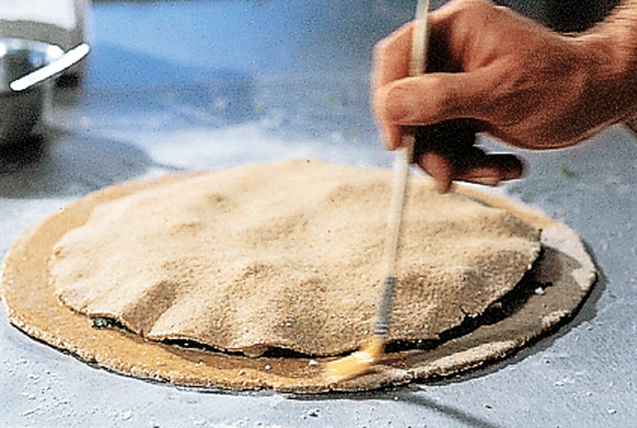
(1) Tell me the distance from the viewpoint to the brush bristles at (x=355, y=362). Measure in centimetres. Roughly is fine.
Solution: 81
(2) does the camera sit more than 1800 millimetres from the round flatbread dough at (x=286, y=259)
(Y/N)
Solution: N
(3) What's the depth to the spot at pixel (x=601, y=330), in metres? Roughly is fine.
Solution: 0.85
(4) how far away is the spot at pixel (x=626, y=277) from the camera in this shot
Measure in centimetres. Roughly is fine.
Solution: 91
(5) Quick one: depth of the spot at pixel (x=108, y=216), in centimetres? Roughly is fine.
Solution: 94
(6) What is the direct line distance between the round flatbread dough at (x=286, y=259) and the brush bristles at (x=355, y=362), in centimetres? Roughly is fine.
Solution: 9
